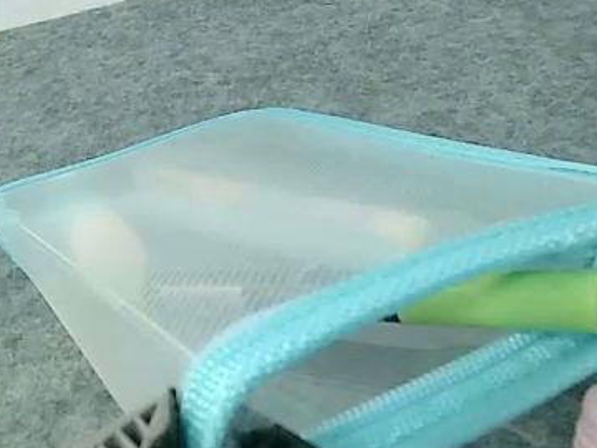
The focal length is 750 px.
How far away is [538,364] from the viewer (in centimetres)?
13.7

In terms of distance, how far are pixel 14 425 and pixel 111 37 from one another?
22.4cm

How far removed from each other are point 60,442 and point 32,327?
0.158ft

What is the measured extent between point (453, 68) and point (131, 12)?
0.575 ft

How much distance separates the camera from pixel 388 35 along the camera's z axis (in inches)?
13.82

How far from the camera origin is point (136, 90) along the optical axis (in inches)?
13.54

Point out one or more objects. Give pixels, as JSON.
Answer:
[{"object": "pouch", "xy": [286, 248]}]

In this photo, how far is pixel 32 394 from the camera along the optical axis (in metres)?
0.226

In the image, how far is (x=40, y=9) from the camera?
40.2 centimetres

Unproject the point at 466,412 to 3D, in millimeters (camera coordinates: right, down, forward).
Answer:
(29, 33, 130)

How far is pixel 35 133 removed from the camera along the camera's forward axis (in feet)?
1.075

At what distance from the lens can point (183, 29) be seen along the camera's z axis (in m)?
0.378

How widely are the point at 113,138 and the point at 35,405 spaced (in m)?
0.133

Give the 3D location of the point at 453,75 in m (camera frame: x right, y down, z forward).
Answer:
(0.064, -0.061, 0.322)

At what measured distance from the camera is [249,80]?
1.114 feet

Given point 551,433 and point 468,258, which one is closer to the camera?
point 468,258

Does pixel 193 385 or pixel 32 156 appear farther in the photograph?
pixel 32 156
